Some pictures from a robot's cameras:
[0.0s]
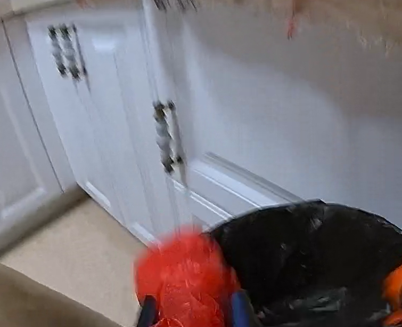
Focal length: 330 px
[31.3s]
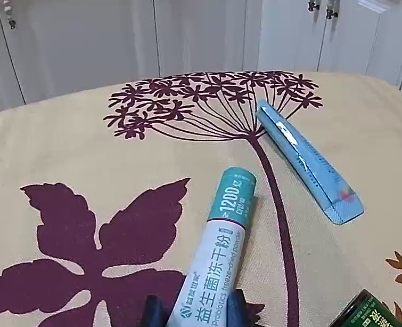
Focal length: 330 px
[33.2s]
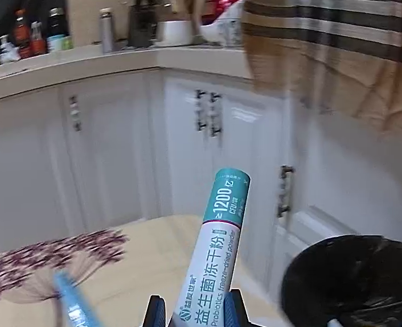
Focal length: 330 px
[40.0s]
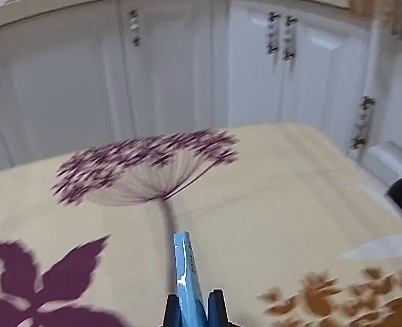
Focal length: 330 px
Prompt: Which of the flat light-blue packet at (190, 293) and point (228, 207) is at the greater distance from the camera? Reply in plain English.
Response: Point (228, 207) is more distant.

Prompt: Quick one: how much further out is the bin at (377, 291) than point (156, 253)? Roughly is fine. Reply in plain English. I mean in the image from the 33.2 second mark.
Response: I'd say 0.13 m.

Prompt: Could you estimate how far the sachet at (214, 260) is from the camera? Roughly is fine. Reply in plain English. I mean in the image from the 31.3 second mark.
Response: 0.13 m or so.

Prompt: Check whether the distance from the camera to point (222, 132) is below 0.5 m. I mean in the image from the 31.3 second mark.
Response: Yep

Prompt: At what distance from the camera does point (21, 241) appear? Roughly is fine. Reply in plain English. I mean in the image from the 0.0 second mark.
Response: 1.03 m.

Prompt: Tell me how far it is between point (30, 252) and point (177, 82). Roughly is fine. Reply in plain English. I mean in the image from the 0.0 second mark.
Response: Around 0.89 m.

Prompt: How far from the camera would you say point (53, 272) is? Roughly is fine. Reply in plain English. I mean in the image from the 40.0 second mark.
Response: Around 0.19 m.

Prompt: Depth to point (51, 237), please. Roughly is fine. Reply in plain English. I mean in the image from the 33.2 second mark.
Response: The depth is 1.09 m.

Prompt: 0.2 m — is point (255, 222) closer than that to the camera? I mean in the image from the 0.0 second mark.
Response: Nope

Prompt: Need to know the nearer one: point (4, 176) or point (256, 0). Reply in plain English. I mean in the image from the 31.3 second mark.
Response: I'd say point (4, 176).

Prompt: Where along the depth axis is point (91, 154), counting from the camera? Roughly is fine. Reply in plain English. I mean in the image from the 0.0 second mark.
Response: Roughly 0.82 m.

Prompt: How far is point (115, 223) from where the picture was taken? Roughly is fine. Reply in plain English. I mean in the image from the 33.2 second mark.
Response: I'd estimate 1.22 m.

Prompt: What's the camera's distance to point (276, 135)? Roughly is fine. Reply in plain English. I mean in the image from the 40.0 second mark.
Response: Maybe 0.33 m.

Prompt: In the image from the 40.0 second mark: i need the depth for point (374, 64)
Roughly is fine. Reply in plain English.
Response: That's 0.56 m.

